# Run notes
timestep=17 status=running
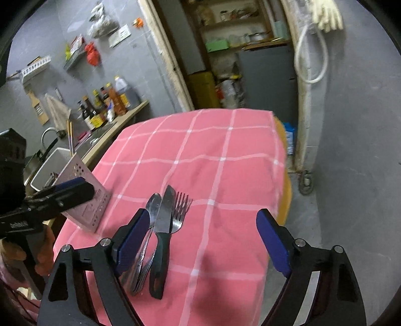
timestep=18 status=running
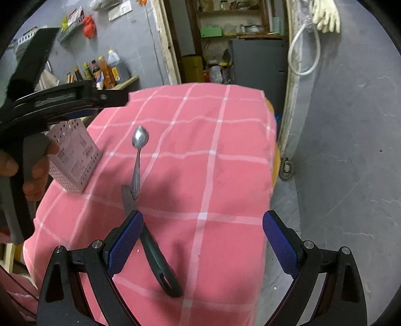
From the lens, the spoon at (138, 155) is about 269 millimeters away.
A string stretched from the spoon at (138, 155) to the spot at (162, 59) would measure 767 millimeters.
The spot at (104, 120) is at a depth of 385 millimeters.
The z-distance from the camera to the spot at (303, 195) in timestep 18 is 817 millimeters.
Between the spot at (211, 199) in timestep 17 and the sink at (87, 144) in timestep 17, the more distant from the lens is the sink at (87, 144) in timestep 17.
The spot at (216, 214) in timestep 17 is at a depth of 210 millimeters.
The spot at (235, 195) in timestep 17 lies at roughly 226 millimeters from the camera.
